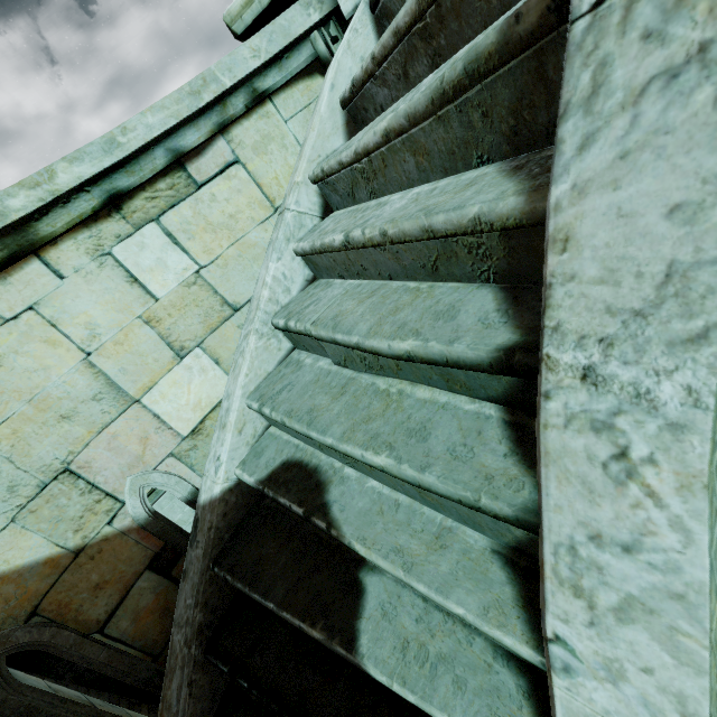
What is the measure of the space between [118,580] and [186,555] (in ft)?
1.32

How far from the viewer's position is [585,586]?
2.25 ft

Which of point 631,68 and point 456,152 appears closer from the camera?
point 631,68

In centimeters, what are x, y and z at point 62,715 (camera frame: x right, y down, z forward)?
(-157, 190, 190)

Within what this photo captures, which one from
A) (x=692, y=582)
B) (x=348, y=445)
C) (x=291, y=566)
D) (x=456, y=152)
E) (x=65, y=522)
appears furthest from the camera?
(x=65, y=522)

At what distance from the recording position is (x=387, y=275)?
5.31 feet

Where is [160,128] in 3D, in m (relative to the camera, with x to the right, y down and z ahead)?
(-1.24, -1.44, 2.24)

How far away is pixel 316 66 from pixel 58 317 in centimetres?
242

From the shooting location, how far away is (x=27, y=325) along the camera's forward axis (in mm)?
2061

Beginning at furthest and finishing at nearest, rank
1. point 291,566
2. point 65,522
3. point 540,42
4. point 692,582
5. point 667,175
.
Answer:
point 65,522, point 291,566, point 540,42, point 692,582, point 667,175

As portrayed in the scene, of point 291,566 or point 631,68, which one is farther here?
point 291,566

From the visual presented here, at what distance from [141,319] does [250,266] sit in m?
0.85

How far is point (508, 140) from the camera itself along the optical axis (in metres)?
1.01

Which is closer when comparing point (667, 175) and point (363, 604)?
point (667, 175)

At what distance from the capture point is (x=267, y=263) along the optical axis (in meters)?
2.48

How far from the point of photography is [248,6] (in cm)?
238

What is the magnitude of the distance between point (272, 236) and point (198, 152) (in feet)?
2.46

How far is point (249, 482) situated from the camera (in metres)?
2.16

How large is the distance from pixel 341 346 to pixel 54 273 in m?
1.83

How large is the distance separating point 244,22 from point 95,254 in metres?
1.85

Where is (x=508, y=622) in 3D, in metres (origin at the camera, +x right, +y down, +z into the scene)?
(0.39, 0.69, 0.93)

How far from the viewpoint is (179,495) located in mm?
2547

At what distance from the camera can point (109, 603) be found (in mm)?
2186
